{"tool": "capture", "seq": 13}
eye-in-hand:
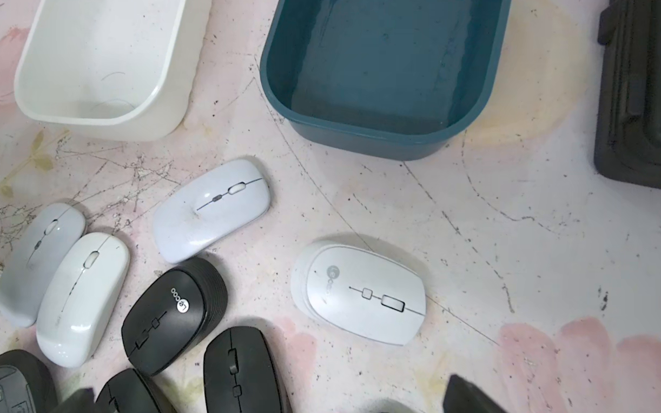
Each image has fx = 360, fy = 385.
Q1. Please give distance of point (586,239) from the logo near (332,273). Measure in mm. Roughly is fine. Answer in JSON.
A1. {"value_mm": 182}

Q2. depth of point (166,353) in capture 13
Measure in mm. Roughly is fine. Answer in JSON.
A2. {"value_mm": 272}

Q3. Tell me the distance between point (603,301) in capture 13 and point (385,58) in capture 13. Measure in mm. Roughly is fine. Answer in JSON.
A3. {"value_mm": 234}

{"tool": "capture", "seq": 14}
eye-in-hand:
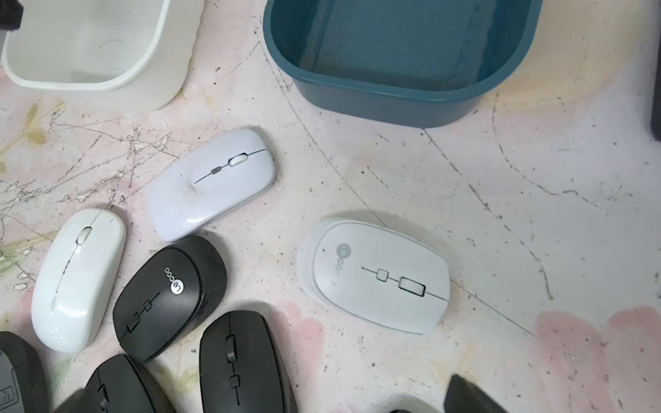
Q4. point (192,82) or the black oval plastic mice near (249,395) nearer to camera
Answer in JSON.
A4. {"value": "black oval plastic mice near (249,395)"}

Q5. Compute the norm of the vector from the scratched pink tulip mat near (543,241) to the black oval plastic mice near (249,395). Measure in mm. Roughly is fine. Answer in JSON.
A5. {"value_mm": 209}

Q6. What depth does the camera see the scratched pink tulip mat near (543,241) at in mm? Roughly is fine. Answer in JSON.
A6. {"value_mm": 261}

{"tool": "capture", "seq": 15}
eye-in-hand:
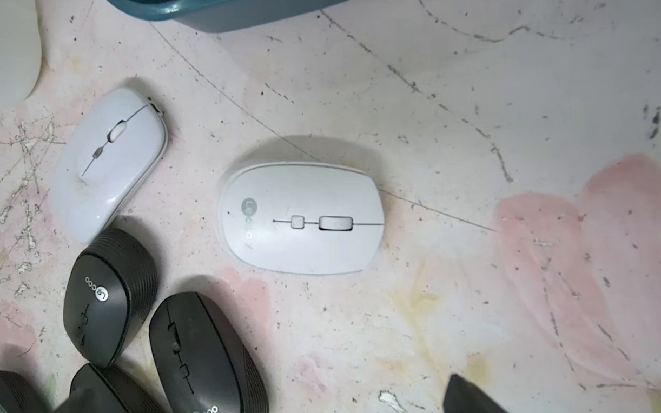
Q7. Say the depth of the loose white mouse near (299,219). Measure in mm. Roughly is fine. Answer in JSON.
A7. {"value_mm": 186}

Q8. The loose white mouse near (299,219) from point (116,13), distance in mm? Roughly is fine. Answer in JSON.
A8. {"value_mm": 189}

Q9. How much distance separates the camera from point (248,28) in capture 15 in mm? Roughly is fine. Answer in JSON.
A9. {"value_mm": 211}

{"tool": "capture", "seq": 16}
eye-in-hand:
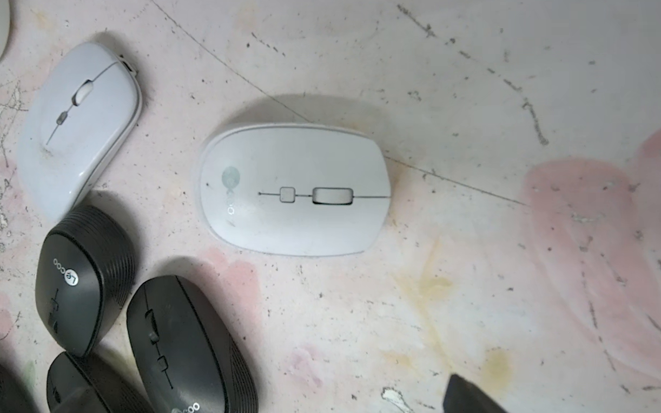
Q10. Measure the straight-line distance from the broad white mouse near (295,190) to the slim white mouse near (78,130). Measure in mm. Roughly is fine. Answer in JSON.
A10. {"value_mm": 130}

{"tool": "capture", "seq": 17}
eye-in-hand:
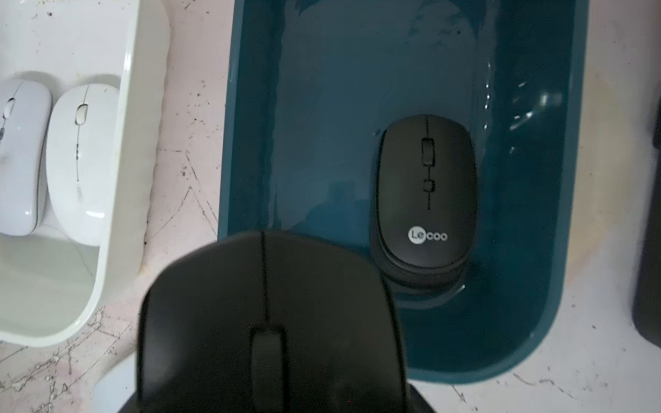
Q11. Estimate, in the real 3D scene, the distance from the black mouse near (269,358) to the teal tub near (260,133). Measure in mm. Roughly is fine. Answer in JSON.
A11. {"value_mm": 179}

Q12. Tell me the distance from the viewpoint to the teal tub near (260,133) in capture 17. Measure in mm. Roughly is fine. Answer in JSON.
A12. {"value_mm": 229}

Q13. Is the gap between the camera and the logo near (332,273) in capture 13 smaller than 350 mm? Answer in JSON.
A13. {"value": true}

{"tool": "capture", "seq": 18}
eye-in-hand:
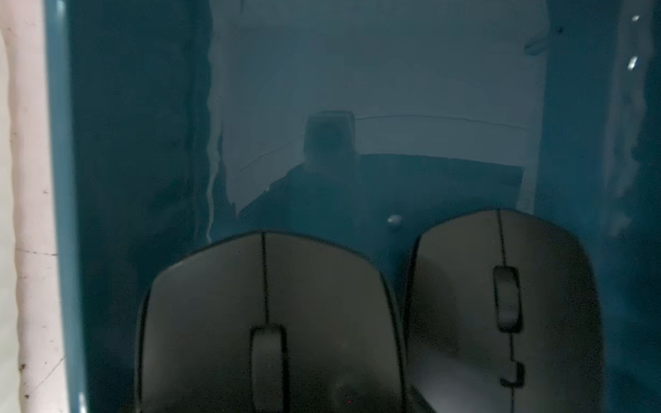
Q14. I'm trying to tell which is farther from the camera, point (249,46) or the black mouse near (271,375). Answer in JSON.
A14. {"value": "point (249,46)"}

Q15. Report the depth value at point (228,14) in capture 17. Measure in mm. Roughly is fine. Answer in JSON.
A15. {"value_mm": 251}

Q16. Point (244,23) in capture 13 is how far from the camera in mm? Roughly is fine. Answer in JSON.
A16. {"value_mm": 365}

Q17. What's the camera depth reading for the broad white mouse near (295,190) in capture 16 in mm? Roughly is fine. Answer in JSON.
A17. {"value_mm": 156}

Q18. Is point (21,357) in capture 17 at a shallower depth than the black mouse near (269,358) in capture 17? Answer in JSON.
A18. {"value": false}

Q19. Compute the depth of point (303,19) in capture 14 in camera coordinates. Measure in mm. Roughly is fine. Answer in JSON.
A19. {"value_mm": 294}

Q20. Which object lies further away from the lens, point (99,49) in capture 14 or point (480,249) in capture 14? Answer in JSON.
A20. {"value": "point (99,49) in capture 14"}

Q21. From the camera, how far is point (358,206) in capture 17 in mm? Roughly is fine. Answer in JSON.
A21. {"value_mm": 248}

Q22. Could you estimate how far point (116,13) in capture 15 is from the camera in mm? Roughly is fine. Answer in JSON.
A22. {"value_mm": 227}

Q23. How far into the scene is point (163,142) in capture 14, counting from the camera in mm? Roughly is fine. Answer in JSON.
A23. {"value_mm": 307}

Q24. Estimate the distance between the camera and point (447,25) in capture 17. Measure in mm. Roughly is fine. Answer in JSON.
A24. {"value_mm": 245}

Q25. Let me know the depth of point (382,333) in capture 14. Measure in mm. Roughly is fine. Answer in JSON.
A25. {"value_mm": 257}

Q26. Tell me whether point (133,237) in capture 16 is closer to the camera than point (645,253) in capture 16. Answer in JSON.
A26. {"value": false}

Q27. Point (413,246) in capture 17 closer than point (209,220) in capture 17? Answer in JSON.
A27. {"value": true}

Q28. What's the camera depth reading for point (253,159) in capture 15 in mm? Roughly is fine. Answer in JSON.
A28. {"value_mm": 216}

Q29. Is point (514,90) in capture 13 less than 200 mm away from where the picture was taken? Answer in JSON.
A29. {"value": false}

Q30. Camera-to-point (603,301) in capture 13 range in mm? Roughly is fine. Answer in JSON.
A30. {"value_mm": 286}

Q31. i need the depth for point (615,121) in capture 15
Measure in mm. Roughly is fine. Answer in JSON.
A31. {"value_mm": 185}

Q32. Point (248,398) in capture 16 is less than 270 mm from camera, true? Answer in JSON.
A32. {"value": true}

